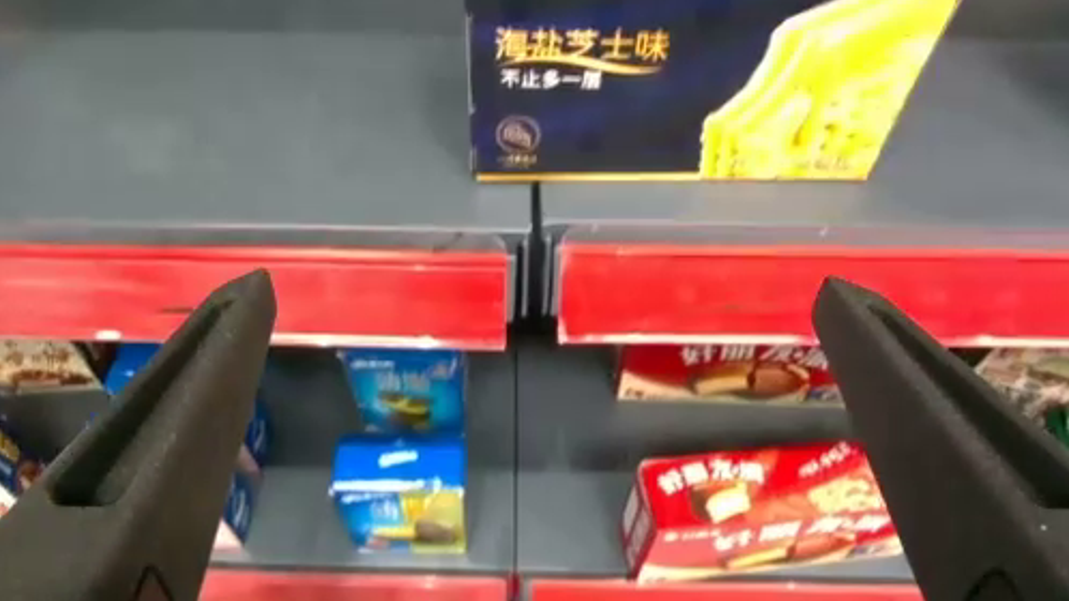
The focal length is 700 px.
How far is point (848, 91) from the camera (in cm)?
24.3
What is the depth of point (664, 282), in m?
0.263
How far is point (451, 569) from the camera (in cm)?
60.2
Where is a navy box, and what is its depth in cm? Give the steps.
Position in the image: (718, 50)
Edges: (466, 56), (928, 56)
Apparent size = 928 - 466 = 462 px
True size ~ 15.5 cm
Depth = focal length * true size / apparent size = 700 * 15.5 / 462 = 23.5 cm
